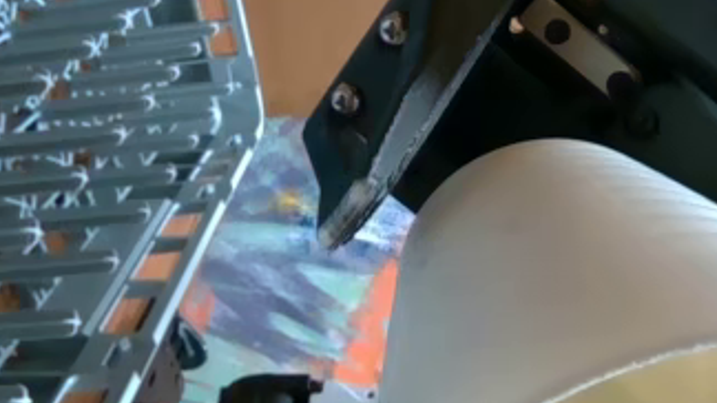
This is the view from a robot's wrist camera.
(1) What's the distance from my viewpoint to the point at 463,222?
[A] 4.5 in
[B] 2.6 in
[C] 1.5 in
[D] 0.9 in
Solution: [A] 4.5 in
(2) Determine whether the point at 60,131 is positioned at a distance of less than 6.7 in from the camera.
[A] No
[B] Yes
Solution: [A] No
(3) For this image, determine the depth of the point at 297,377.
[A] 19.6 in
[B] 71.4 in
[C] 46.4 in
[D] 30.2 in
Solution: [A] 19.6 in
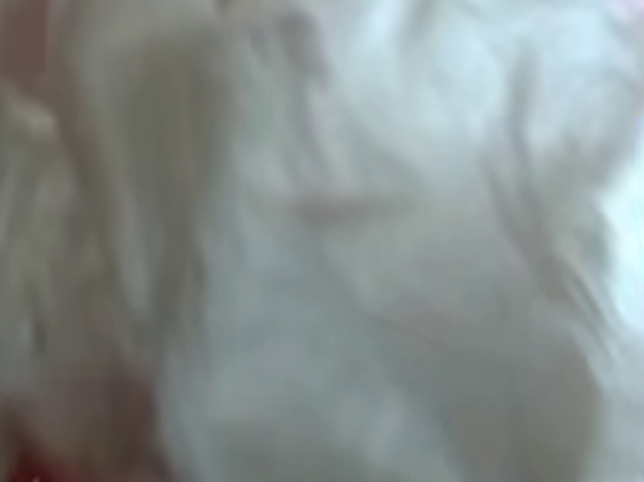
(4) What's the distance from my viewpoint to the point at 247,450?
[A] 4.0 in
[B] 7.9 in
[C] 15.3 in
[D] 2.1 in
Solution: [A] 4.0 in
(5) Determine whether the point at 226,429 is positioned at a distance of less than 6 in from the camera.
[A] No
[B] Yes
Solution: [B] Yes
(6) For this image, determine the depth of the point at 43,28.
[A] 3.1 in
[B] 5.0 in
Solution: [B] 5.0 in
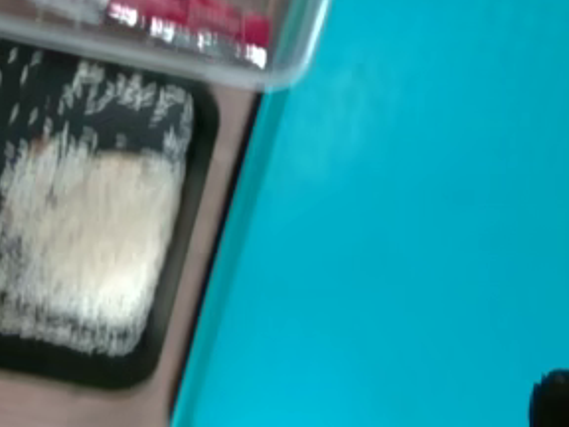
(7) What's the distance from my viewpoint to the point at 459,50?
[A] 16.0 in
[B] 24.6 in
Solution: [A] 16.0 in
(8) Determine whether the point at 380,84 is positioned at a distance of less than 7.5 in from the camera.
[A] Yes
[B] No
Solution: [B] No
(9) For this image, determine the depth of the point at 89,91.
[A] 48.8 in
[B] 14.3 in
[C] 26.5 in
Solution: [B] 14.3 in
